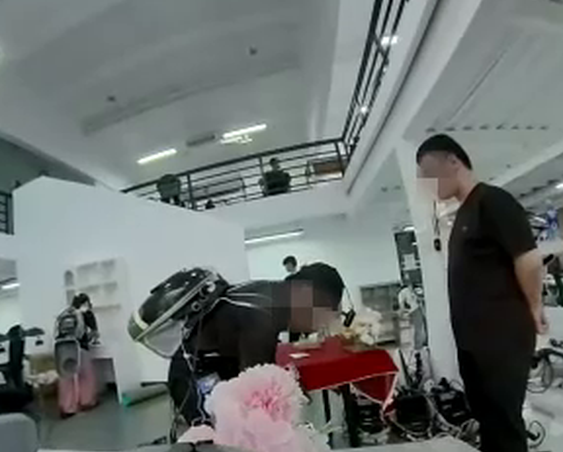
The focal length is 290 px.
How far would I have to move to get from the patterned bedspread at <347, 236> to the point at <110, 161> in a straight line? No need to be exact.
no patterned bedspread visible
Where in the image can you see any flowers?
<257, 411>
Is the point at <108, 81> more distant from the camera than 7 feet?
yep
